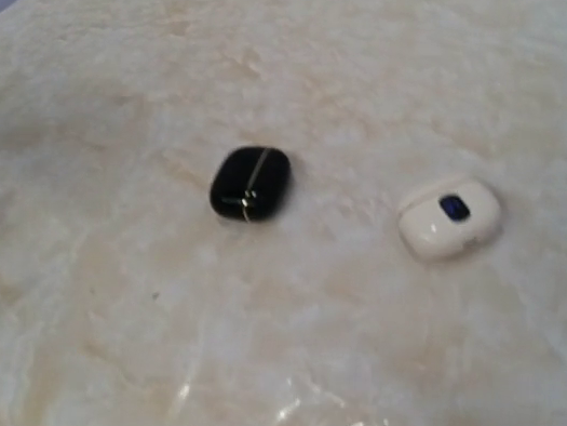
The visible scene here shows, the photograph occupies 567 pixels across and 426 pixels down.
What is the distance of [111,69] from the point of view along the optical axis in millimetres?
494

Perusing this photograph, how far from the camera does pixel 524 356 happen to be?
0.244 metres

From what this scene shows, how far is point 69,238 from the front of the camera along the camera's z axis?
360 millimetres

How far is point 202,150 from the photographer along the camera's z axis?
38.8cm

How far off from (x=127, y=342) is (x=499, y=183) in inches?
9.17

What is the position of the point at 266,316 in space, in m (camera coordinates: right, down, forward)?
(-0.009, 0.055, 0.289)

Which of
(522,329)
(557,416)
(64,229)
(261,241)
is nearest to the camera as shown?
(557,416)

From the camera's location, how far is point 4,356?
307 mm

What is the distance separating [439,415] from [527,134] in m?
0.192

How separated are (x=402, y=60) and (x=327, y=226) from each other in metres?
0.166

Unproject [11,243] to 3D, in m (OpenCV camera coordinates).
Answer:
(-0.195, 0.022, 0.370)

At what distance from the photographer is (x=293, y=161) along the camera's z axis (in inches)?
14.21

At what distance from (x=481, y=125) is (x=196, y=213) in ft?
0.636

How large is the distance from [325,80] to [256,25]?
11.7 cm

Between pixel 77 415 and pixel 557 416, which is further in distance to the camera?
pixel 77 415

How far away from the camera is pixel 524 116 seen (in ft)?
1.130

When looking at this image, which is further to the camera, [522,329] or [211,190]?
[211,190]

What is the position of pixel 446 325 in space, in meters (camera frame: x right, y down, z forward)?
(0.081, 0.056, 0.264)

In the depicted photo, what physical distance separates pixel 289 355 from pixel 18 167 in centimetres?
29.2

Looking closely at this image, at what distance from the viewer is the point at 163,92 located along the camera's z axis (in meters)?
0.448

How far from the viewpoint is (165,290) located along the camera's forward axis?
0.315 meters

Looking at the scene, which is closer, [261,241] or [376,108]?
[261,241]

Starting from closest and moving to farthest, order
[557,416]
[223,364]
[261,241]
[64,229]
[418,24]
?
[557,416] → [223,364] → [261,241] → [64,229] → [418,24]
